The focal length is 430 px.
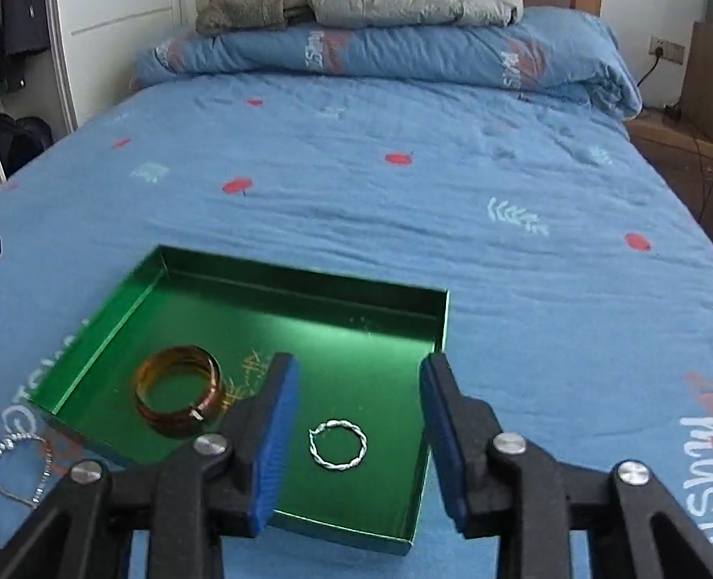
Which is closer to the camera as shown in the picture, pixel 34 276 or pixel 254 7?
pixel 34 276

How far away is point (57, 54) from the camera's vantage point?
3.370ft

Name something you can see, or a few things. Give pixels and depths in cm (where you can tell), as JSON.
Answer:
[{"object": "green tray", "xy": [290, 288], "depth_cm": 40.4}, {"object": "amber bangle", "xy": [178, 391]}]

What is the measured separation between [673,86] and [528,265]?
159.3 cm

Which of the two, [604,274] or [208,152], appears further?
[208,152]

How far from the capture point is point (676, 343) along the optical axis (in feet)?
1.14

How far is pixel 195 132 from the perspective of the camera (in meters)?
0.77

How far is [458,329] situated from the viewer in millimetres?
380

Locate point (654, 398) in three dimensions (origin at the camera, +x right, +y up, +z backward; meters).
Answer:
(0.264, -0.104, -0.303)

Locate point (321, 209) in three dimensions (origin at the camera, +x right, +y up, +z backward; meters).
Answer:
(-0.044, 0.102, -0.536)

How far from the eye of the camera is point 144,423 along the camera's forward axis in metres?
0.29

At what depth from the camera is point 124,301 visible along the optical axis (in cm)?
37.2

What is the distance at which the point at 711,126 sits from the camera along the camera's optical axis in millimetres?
1058

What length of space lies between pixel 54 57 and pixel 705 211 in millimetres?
2421

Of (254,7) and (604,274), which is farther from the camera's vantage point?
(254,7)

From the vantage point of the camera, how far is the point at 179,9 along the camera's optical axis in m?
1.52

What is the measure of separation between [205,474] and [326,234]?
1.424 ft

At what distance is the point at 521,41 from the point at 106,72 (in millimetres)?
1464
